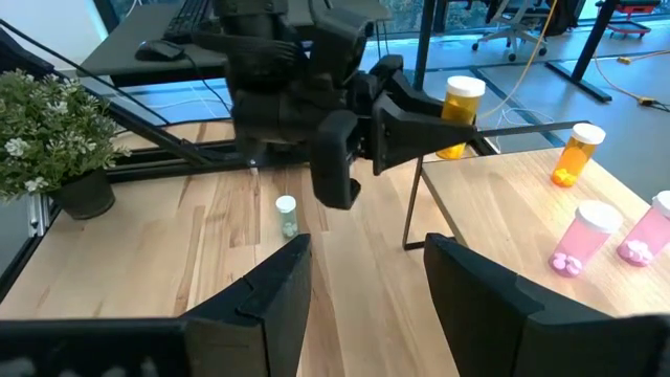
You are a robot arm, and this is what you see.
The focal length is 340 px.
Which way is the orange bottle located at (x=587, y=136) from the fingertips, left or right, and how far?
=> Right: 22.1 centimetres.
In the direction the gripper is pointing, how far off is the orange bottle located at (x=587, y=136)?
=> Roughly 22.0 centimetres.
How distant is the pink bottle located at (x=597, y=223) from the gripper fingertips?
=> Roughly 21.2 centimetres.
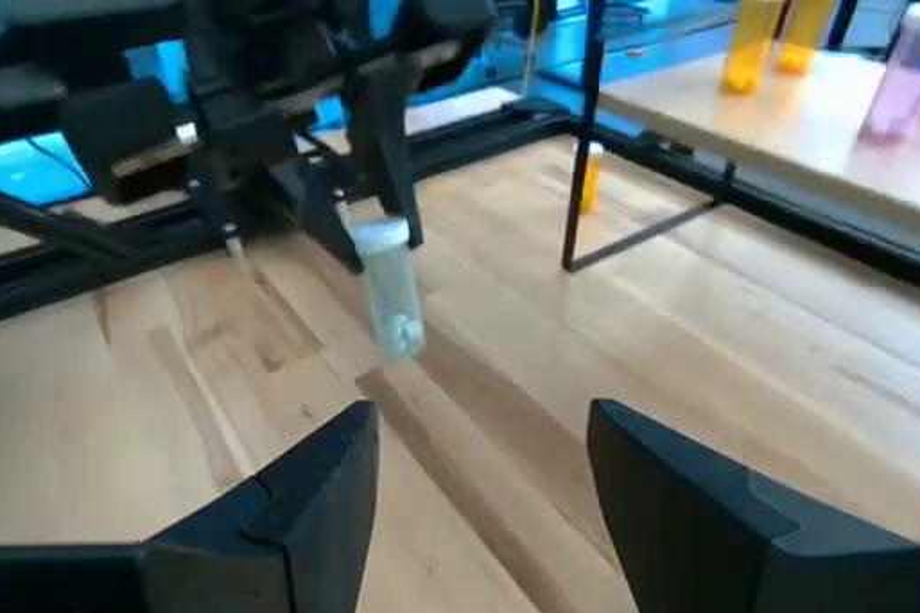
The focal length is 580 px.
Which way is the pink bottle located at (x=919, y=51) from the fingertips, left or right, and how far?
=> Right: 22.5 centimetres.
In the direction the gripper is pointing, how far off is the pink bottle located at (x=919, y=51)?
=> Roughly 21.7 centimetres.
